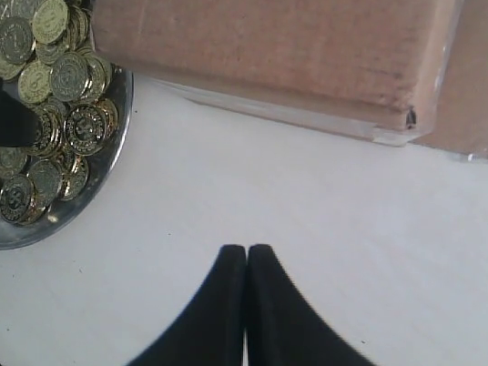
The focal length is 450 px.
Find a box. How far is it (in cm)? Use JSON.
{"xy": [323, 41], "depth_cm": 15.4}
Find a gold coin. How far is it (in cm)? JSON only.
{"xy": [34, 88], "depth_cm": 32.1}
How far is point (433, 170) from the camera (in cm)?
23.6
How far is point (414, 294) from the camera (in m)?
0.232
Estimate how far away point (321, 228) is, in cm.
25.1
